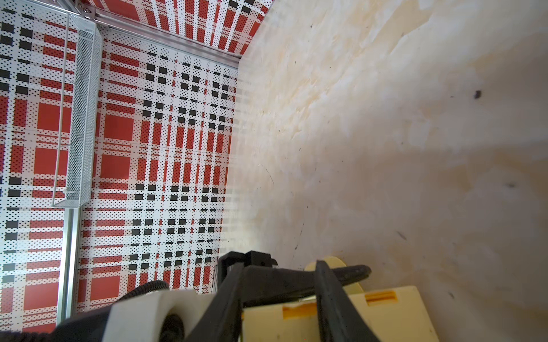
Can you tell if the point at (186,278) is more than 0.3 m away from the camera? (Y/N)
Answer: Y.
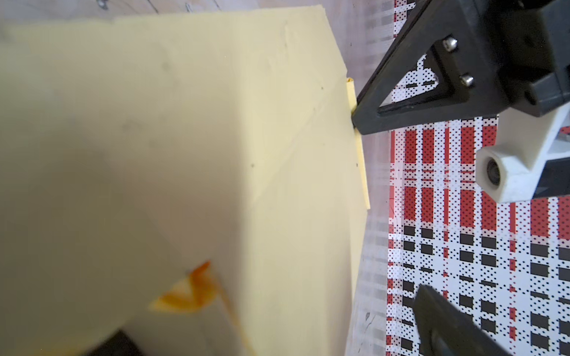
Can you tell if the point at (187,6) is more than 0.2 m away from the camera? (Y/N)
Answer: N.
